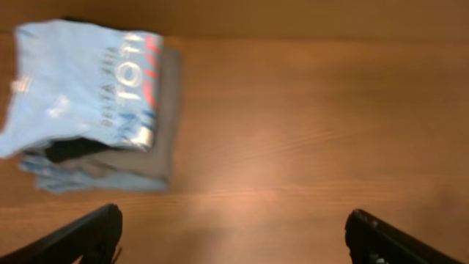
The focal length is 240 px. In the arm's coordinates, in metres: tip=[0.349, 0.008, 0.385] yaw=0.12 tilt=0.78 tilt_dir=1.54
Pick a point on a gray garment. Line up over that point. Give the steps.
Gray garment: at (127, 169)
Spot straight below the gripper: (204, 210)
Error right in the image ≈ -0.139 m
Error up in the image ≈ 0.067 m
Image right, in the arm's axes = (cos(yaw), sin(yaw)) = (cos(0.12), sin(0.12)) = (0.993, 0.120)
Image up, in the arm's axes = (-sin(yaw), cos(yaw)) = (-0.120, 0.993)
Move = error right · image right + error up · image up = -0.139 · (0.993, 0.120) + 0.067 · (-0.120, 0.993) = (-0.146, 0.050) m
New position = tip + move = (0.349, 0.008) + (-0.146, 0.050) = (0.203, 0.058) m
Length of the move = √((-0.146)² + 0.050²) = 0.154 m
Lined up before moving (within 0.02 m)? 0.154 ≥ 0.02, so no
